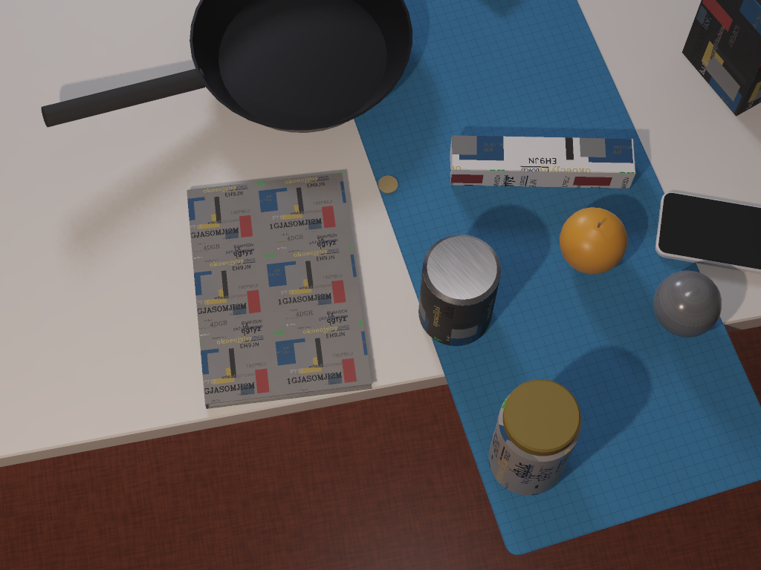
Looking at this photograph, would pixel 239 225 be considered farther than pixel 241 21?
No

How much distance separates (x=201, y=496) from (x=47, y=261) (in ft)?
2.046

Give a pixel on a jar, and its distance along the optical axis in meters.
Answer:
(534,436), 1.191 meters

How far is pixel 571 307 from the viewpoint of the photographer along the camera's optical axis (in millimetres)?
1389

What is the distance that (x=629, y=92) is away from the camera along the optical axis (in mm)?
1500

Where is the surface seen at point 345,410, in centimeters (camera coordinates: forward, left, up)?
(198.7, 5.1, -18.3)

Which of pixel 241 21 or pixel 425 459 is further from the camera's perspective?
pixel 425 459

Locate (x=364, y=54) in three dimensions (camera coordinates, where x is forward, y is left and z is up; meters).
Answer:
(1.509, 0.018, 0.255)

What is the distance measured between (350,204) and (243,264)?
134mm

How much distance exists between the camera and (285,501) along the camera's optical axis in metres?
1.929

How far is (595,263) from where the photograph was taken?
4.467ft

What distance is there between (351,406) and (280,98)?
2.086 ft

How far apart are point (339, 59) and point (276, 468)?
68.5cm

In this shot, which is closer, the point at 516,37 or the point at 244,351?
the point at 244,351

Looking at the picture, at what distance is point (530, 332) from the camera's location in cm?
137.7

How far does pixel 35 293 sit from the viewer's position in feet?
4.561

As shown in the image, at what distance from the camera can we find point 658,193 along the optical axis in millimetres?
1446

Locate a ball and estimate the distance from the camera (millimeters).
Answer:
(687, 303), 1323 millimeters

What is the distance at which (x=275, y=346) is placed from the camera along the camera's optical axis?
135.5 centimetres
